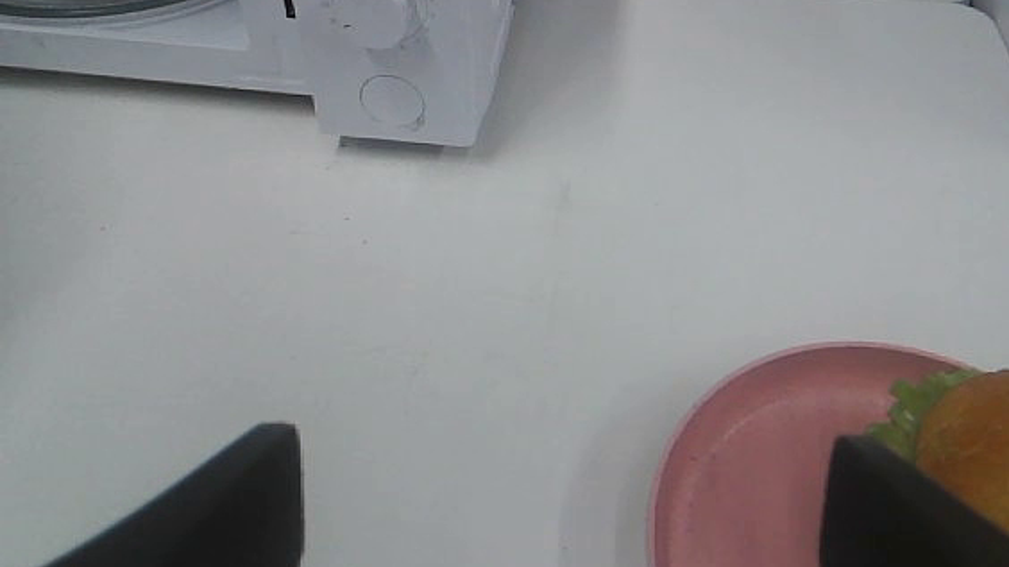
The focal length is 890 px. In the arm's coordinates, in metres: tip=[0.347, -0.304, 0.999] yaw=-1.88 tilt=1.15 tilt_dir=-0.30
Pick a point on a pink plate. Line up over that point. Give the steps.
Pink plate: pixel (770, 526)
Where the gripper would land: below the picture
Error right in the picture ~ 0.083 m
Error up in the picture ~ 0.120 m
Picture right, in the arm's axes = (cos(yaw), sin(yaw)) = (cos(-1.88), sin(-1.88)) = (-0.304, -0.953)
Picture up, in the arm's axes = (-sin(yaw), cos(yaw)) = (0.953, -0.304)
Move = error right * picture right + error up * picture up = 0.083 * (-0.304, -0.953) + 0.120 * (0.953, -0.304) = (0.089, -0.116) m
Goal = tip + move = (0.347, -0.304) + (0.089, -0.116) = (0.436, -0.420) m
Length of the move = sqrt(0.089**2 + (-0.116)**2) = 0.146 m
Lined up before moving (within 0.02 m)? 0.146 >= 0.02, so no
